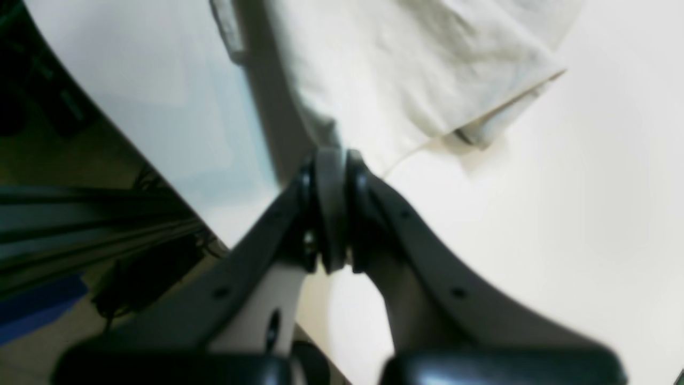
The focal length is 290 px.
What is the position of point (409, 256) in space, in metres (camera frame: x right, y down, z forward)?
(0.015, 0.015, 0.067)

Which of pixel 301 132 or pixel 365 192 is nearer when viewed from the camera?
pixel 365 192

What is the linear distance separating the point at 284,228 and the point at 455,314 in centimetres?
4.7

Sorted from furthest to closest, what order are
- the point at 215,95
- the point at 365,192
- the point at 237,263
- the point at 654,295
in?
1. the point at 654,295
2. the point at 215,95
3. the point at 365,192
4. the point at 237,263

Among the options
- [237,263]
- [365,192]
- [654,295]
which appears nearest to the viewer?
[237,263]

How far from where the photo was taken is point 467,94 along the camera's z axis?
0.543ft

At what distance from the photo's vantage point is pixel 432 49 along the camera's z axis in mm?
164

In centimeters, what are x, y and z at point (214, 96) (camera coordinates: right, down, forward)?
(-6.8, -5.1, 15.5)

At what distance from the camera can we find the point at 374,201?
91 millimetres

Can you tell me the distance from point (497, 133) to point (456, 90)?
0.037 m

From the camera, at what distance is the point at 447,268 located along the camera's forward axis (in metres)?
0.064

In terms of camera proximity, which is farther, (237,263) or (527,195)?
(527,195)

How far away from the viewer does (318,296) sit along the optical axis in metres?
0.162

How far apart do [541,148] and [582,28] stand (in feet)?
0.299

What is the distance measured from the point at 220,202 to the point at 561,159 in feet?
0.704

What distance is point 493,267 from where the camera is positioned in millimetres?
183

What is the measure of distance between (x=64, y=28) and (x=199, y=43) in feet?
0.209

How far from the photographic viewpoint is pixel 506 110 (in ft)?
0.564

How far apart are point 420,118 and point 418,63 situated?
31mm

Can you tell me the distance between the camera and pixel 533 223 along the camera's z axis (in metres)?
0.188

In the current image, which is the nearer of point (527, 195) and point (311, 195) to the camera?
point (311, 195)

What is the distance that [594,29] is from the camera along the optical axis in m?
0.200

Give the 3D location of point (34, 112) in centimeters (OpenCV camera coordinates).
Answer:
(-83.7, -21.8, 77.9)
